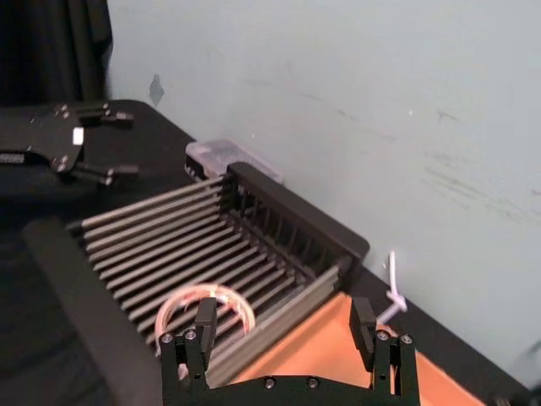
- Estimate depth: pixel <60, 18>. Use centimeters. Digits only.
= 81.1
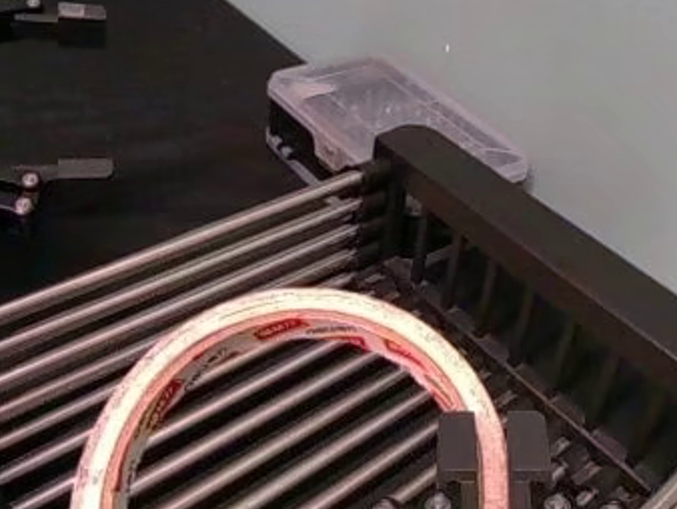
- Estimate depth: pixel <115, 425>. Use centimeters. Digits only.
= 18.8
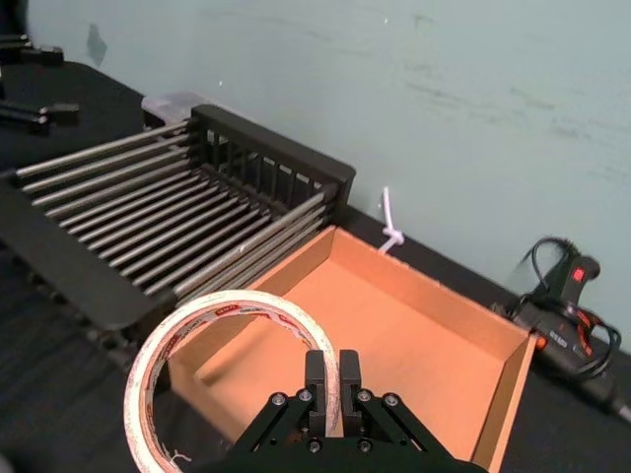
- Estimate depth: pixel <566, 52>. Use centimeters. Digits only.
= 30.4
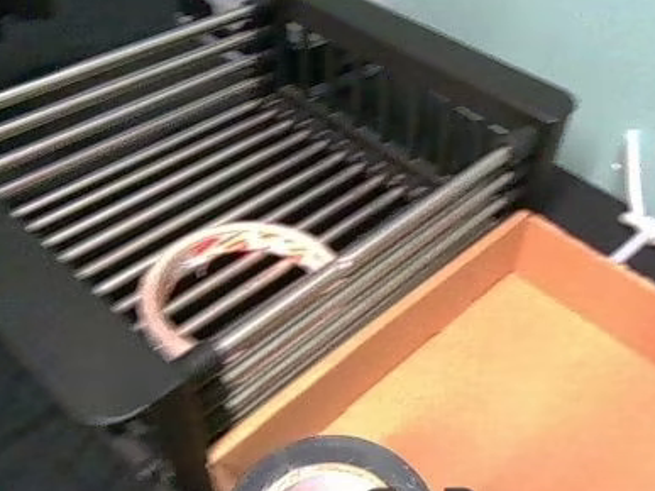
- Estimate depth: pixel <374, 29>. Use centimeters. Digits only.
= 37.0
